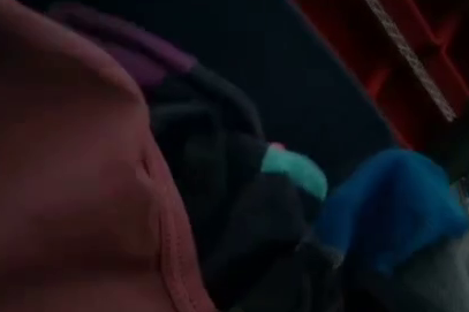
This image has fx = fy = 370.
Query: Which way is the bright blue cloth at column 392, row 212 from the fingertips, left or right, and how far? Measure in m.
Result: 0.019 m to the right
